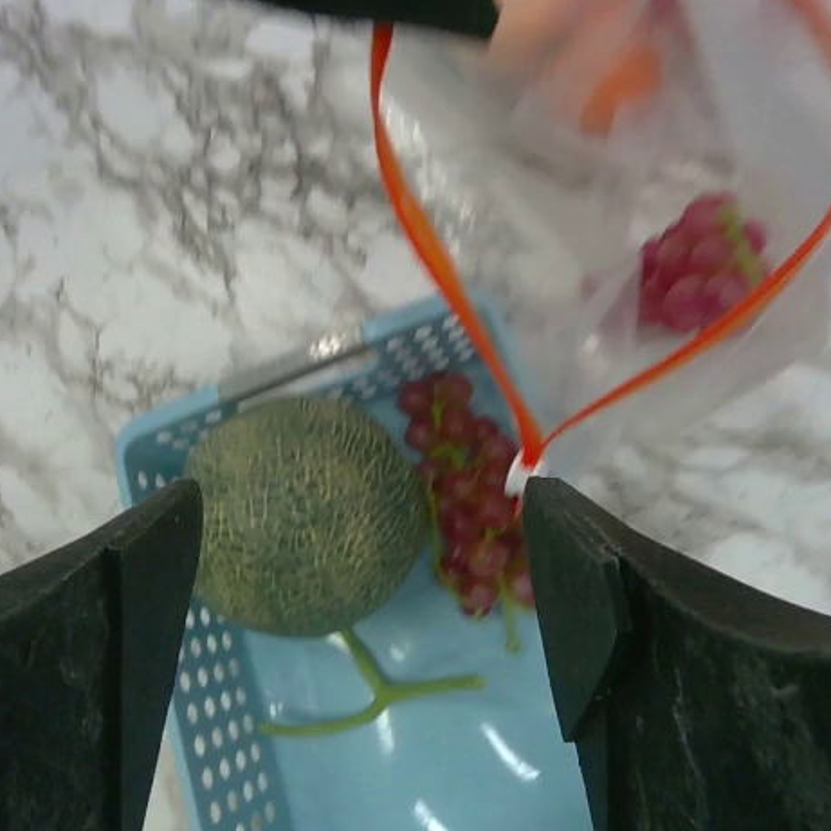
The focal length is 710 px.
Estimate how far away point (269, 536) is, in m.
0.297
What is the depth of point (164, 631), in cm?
11.9
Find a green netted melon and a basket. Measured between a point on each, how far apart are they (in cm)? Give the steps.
Green netted melon: pixel (316, 516), depth: about 29.8 cm
Basket: pixel (460, 759), depth: about 36.9 cm
Offset in the image plane: about 15.5 cm
Depth offset = 36.9 - 29.8 = 7.1 cm
Total distance = sqrt(offset in the image plane^2 + depth offset^2) = sqrt(15.5^2 + 7.1^2) = 17.0 cm
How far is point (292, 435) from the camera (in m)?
0.312
